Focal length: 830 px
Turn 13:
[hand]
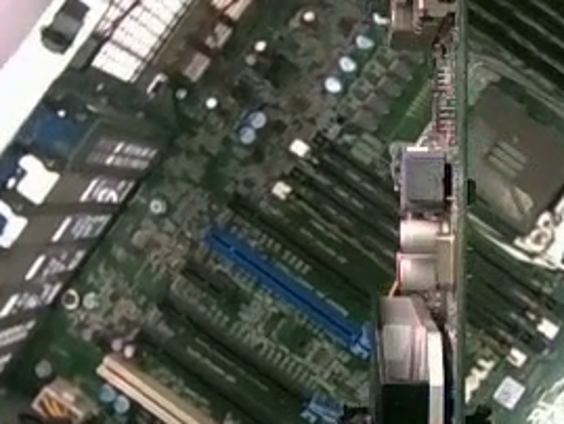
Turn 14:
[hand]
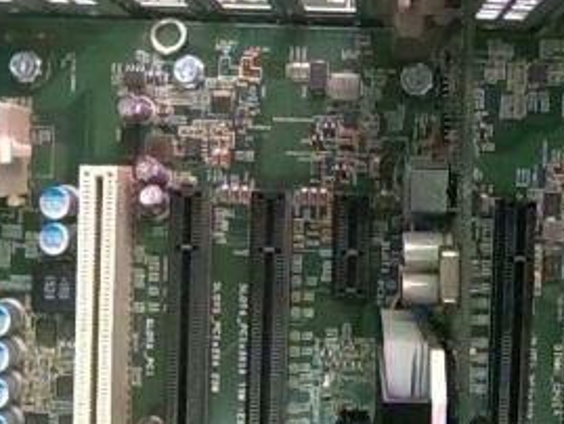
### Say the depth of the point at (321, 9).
~20.0 cm.

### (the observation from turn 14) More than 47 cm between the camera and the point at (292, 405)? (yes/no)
No.

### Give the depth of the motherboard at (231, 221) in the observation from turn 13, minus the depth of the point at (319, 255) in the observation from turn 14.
20.8 cm.

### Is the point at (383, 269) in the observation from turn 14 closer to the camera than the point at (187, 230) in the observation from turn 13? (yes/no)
Yes.

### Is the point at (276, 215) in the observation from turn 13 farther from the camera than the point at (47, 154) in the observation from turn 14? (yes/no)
Yes.

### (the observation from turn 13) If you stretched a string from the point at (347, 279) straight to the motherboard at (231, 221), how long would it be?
~6.5 cm.

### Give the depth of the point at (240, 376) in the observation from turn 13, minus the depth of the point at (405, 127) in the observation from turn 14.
21.3 cm.

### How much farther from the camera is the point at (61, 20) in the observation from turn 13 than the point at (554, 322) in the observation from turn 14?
7.0 cm.

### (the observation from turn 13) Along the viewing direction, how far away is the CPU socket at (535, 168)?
~40.0 cm.

